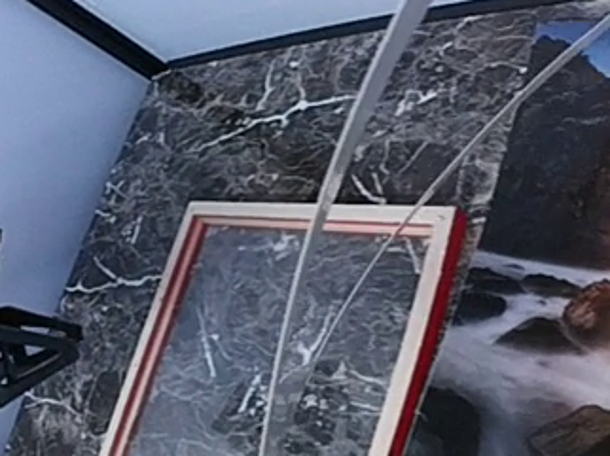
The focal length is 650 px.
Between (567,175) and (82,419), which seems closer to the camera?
(567,175)

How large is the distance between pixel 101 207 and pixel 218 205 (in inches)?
11.64

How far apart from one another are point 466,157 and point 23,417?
67.6cm

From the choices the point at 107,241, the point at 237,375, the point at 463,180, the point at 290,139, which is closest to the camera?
the point at 463,180

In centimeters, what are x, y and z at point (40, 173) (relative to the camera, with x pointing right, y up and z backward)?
(-38.0, 7.7, -87.9)

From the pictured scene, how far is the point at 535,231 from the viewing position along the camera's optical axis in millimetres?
444

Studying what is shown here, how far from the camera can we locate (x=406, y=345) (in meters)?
0.463

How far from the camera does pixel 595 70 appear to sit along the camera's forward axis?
456 mm

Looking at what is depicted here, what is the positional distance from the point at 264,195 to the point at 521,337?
32.6 cm

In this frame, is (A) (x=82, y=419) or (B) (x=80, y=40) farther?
(B) (x=80, y=40)

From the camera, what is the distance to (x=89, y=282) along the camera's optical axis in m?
0.830

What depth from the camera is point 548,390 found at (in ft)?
1.290

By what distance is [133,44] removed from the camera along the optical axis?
0.944 metres

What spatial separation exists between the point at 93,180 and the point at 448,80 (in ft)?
1.933

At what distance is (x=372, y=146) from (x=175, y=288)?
0.263 metres

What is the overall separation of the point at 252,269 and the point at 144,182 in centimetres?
28.3

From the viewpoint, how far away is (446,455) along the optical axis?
42.0 centimetres

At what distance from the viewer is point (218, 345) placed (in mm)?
619

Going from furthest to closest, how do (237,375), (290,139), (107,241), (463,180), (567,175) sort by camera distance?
1. (107,241)
2. (290,139)
3. (237,375)
4. (463,180)
5. (567,175)

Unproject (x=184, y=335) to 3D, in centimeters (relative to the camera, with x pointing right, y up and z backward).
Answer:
(-12.3, -11.2, -65.6)

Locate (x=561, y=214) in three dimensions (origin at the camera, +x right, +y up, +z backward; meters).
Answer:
(0.181, 0.008, -0.435)

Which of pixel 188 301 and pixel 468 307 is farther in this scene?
pixel 188 301

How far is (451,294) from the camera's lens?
0.472m
